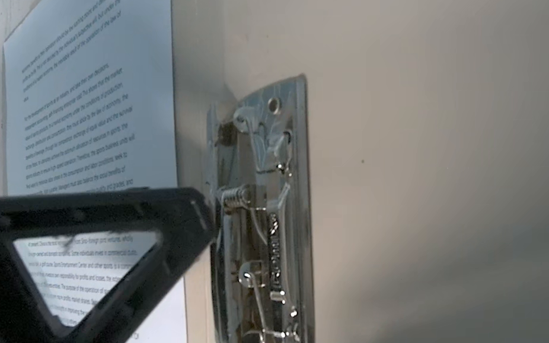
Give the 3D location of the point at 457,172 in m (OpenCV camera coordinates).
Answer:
(0.045, 0.001, 0.098)

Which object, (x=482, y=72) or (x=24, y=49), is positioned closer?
(x=482, y=72)

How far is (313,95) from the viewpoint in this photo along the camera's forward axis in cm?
12.8

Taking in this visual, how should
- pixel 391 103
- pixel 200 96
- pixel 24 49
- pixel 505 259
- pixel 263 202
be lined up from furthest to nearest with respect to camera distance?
pixel 24 49
pixel 200 96
pixel 263 202
pixel 391 103
pixel 505 259

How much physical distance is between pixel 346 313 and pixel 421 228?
0.105 ft

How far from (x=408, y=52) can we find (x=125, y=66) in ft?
0.47

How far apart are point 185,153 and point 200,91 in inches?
0.93

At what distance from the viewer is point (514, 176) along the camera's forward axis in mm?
91

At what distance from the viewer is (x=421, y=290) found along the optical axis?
0.330 ft

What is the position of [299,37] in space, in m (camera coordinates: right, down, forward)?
(0.008, -0.039, 0.134)

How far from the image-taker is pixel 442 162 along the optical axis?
3.98 inches

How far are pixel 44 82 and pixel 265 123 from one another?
20.1 centimetres

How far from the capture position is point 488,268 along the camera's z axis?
0.301 ft

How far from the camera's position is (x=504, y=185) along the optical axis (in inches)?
3.63

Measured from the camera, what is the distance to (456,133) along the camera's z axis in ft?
0.33

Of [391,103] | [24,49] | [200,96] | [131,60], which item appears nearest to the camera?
[391,103]

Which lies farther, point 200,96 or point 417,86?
point 200,96

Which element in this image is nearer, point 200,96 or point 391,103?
point 391,103

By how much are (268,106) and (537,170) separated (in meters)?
0.08

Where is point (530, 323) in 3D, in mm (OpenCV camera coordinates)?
(57, 32, 85)

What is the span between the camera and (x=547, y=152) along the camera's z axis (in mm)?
88

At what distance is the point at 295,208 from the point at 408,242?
3.6cm

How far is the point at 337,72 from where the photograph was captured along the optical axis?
0.406 feet
